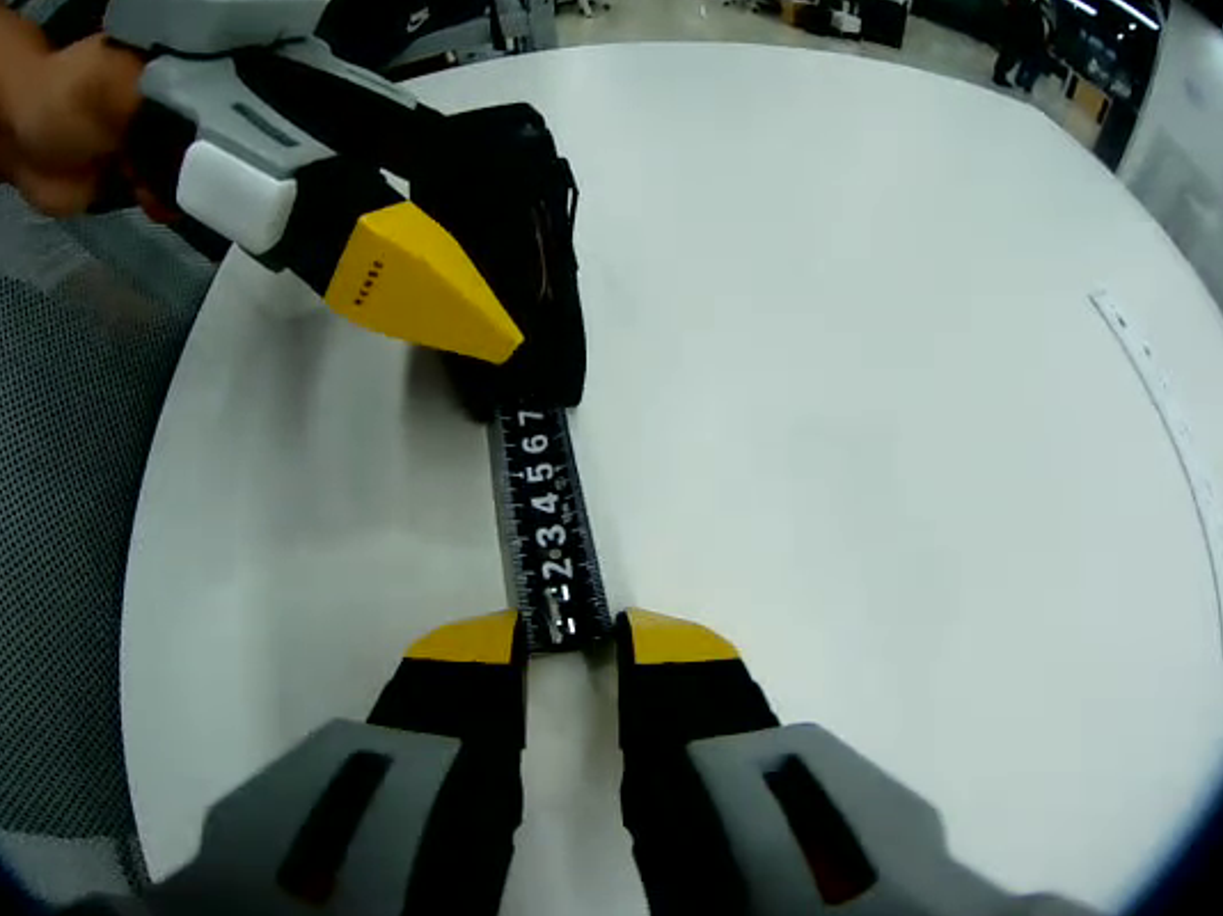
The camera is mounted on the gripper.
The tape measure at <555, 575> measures 1 inch across.
